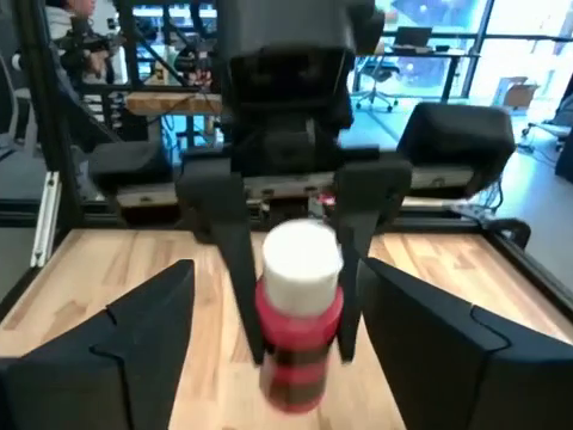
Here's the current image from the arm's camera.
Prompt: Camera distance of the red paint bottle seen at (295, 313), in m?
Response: 0.133

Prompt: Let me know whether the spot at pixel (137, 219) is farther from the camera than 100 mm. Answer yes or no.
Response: yes

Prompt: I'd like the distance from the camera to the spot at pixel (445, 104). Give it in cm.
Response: 16.8

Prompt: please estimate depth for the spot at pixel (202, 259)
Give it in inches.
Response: 23.3

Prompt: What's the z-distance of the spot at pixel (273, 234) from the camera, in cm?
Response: 13.3

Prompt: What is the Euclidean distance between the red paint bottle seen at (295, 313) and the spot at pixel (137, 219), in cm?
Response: 11.1

